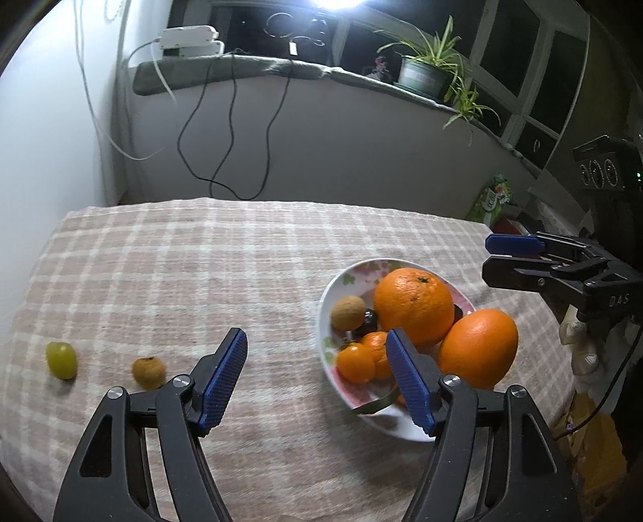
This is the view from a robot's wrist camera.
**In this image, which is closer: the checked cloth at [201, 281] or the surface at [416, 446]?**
surface at [416, 446]

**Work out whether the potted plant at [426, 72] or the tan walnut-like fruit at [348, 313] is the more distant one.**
potted plant

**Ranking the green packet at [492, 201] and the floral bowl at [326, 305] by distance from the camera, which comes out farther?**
green packet

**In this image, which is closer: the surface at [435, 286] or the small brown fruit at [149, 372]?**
small brown fruit at [149, 372]

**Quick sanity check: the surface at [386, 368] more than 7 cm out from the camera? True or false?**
True

